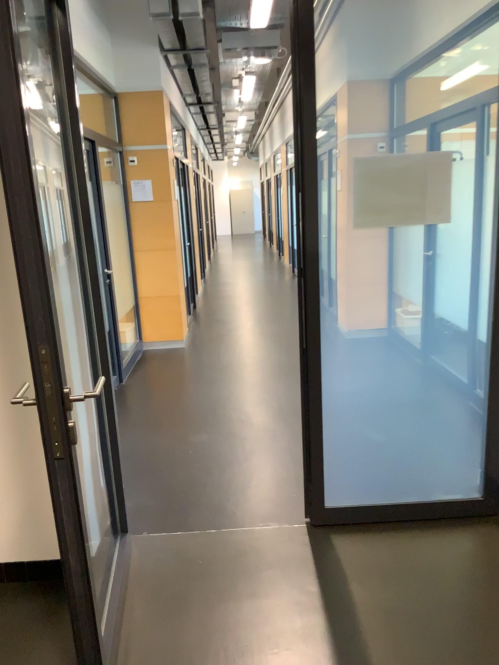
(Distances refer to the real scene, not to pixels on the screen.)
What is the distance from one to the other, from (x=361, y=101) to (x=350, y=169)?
0.27 meters

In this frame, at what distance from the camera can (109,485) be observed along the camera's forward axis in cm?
253

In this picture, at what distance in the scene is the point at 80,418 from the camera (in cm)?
236

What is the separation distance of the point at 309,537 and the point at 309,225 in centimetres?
144

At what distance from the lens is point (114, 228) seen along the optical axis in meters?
4.88

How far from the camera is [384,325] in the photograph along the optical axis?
2.46 m

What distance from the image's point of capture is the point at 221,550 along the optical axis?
2521mm

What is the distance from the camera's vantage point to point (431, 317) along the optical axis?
2461mm

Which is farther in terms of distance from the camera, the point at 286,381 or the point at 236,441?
the point at 286,381

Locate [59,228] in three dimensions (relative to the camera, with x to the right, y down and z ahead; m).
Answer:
(-0.74, -0.38, 2.17)

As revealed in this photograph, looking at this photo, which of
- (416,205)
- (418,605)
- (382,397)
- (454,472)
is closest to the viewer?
(418,605)

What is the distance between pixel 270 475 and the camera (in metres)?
3.17

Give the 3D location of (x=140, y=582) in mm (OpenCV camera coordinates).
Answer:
(-454, 1079, 2322)

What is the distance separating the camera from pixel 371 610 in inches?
83.0

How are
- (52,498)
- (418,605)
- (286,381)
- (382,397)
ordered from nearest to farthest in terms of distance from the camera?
(52,498)
(418,605)
(382,397)
(286,381)

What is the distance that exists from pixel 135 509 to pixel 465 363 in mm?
1781

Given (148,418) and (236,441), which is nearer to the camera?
(236,441)

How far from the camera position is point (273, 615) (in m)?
2.11

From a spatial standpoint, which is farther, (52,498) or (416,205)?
(416,205)

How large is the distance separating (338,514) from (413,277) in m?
1.19

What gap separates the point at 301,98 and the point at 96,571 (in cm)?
212

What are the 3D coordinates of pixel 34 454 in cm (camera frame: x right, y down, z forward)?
(-90, 54, 232)

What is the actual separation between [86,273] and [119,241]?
9.27ft
